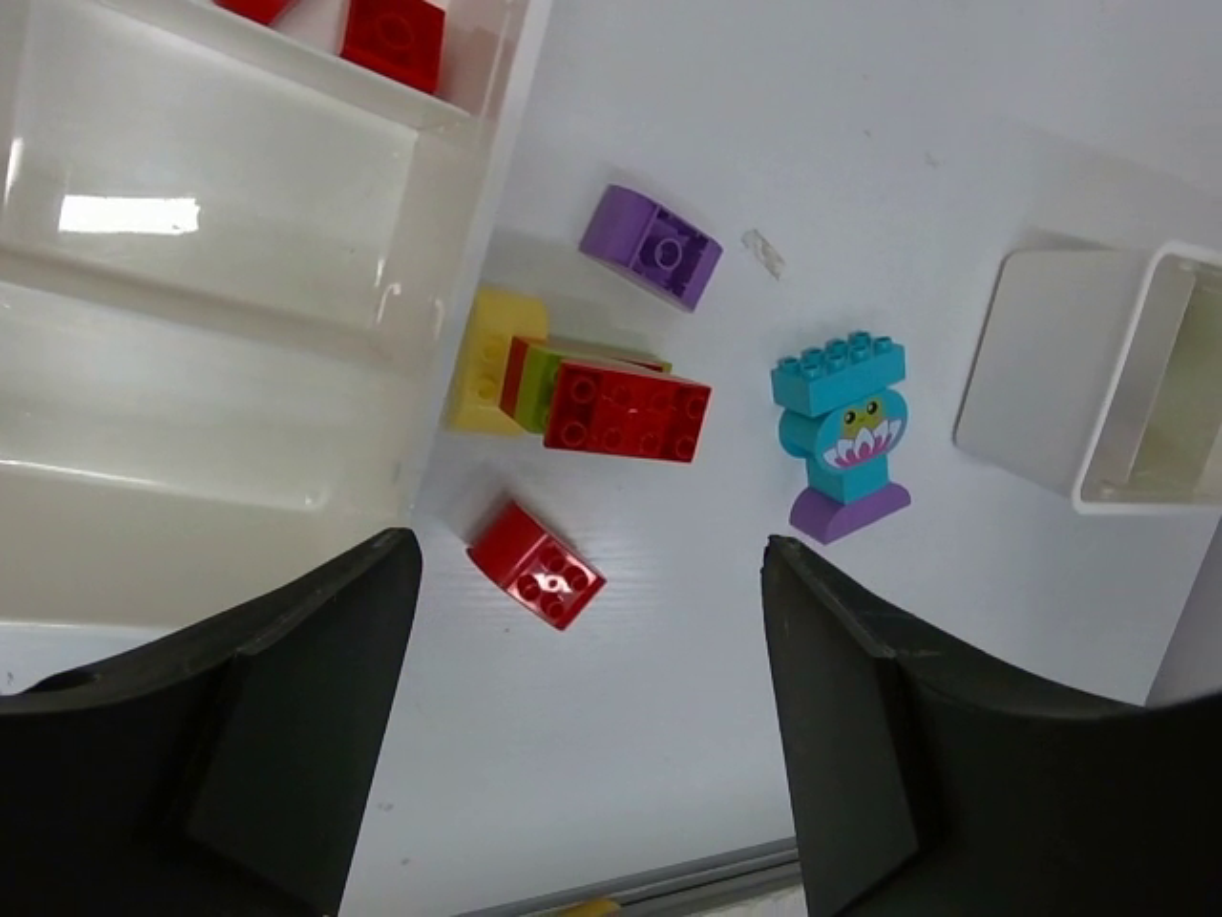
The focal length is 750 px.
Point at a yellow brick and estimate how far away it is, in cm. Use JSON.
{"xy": [503, 316], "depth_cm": 31.1}
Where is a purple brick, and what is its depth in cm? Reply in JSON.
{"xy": [642, 239], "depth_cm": 31.8}
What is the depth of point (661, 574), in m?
0.41
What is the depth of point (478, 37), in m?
0.24
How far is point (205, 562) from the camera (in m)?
0.26
